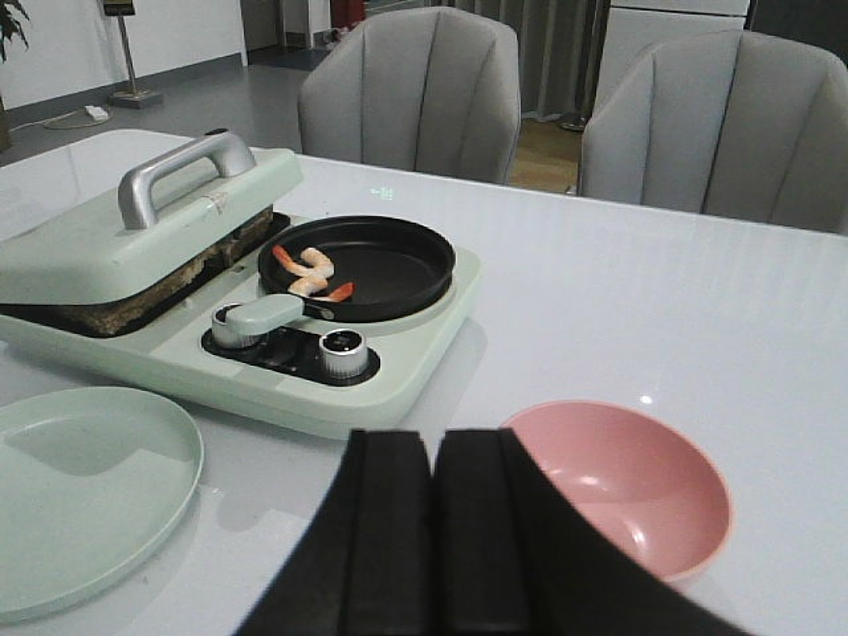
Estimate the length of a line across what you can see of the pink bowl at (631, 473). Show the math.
Physical size ~ 12.6 cm
Edges: (553, 402), (716, 552)
Size in the image = sqrt((716 - 553)**2 + (552 - 402)**2) = 222 px
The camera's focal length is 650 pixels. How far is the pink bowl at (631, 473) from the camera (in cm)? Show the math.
Distance from the camera = focal length * physical size / size in the image = 650 * 12.6 / 222 = 36.9 cm
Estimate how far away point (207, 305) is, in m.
0.51
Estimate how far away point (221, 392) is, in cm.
43.7
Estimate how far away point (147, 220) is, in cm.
46.0
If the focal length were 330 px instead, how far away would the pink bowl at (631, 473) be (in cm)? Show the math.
Distance from the camera = focal length * physical size / size in the image = 330 * 12.6 / 222 = 18.7 cm
